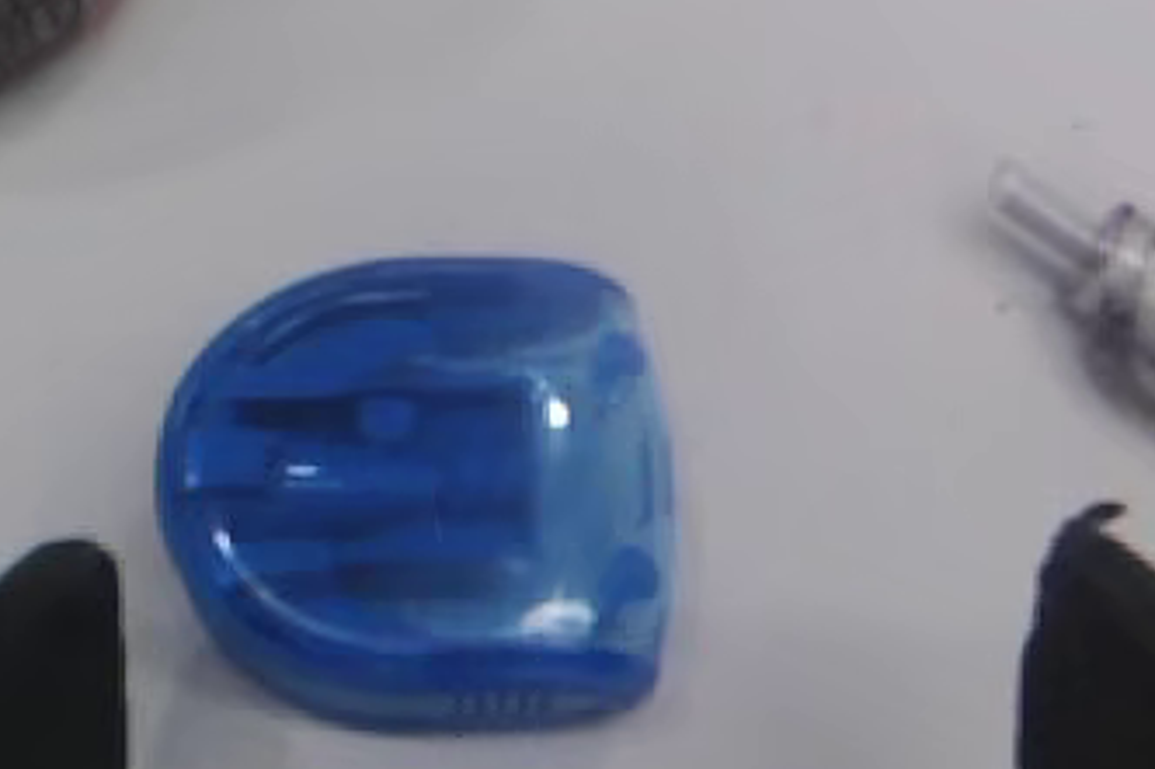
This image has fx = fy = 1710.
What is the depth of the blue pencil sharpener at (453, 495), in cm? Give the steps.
Actual size ≈ 4.0 cm
Edge pixels: (158, 495), (673, 495)
Apparent size = 673 - 158 = 515 px
Depth = focal length × actual size / apparent size = 1710 × 4.0 / 515 = 13.3 cm
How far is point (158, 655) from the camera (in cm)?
14.2
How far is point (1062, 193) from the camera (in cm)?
16.8
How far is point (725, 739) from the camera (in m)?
0.14
